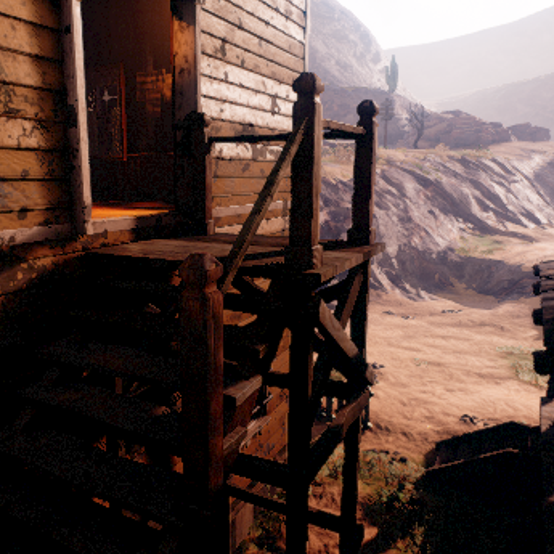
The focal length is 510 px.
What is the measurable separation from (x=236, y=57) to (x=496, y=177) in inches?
1214

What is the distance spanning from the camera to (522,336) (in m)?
18.4

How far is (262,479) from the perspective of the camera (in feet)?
11.7

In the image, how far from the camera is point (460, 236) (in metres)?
27.9

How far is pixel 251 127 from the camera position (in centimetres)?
654

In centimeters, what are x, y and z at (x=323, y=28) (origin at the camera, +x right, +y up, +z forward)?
(617, 3524, 7457)

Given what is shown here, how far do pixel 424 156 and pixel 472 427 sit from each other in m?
24.8

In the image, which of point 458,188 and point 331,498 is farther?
point 458,188

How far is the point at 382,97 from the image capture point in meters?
58.2

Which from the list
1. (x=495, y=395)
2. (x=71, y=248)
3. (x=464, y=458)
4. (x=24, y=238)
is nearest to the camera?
(x=24, y=238)

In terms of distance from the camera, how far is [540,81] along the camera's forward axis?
8051cm

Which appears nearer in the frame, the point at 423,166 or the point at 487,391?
the point at 487,391

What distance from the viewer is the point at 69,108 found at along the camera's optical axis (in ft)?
12.4

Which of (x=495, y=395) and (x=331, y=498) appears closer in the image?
(x=331, y=498)

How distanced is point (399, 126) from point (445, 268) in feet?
116

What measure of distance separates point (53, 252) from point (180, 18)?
282 cm

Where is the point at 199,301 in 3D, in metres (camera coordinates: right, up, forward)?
(-0.34, -0.10, 2.18)

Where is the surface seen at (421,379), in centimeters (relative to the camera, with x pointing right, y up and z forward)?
(377, -275, 1423)

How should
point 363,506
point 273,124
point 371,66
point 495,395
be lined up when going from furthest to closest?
1. point 371,66
2. point 495,395
3. point 363,506
4. point 273,124

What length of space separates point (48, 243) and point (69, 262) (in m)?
0.27

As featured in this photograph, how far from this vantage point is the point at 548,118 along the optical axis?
74599 mm

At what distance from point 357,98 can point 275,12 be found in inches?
2088

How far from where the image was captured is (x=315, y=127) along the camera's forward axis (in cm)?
315
